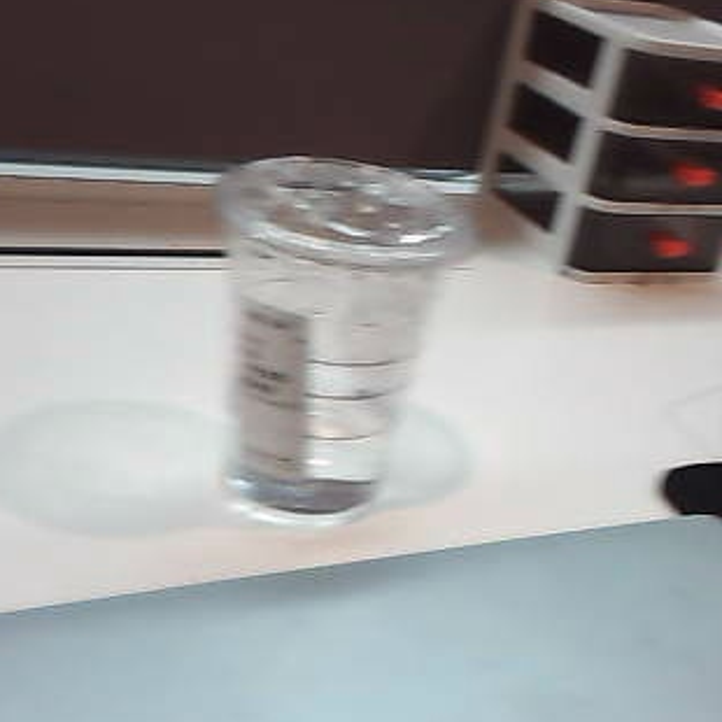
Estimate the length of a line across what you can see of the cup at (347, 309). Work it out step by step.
Physical span ≈ 13.5 cm
Edges: (344, 162), (353, 514)
Span in pixels = √((353 - 344)² + (514 - 162)²) = 352 px
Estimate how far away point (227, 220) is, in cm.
35.7
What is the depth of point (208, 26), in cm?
68.4
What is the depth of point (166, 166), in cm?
74.1
